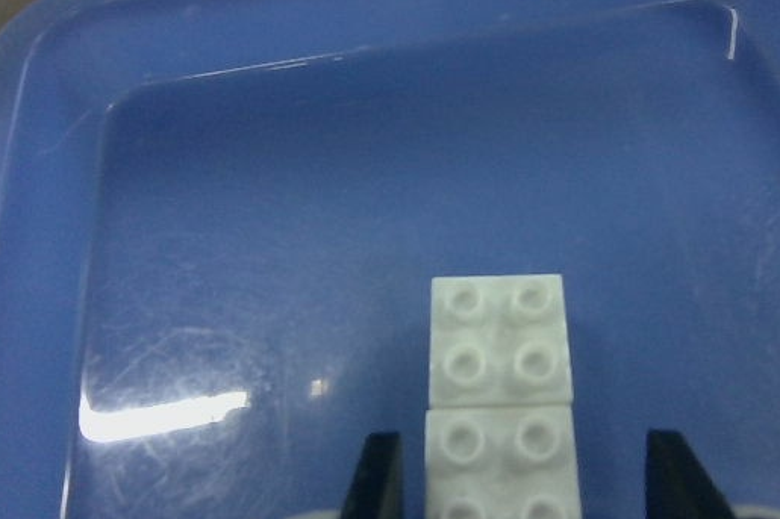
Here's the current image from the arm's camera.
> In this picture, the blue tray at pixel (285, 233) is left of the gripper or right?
Left.
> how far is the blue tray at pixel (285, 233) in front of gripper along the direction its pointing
0.043 metres.
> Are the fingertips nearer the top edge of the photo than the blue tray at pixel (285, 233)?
No.
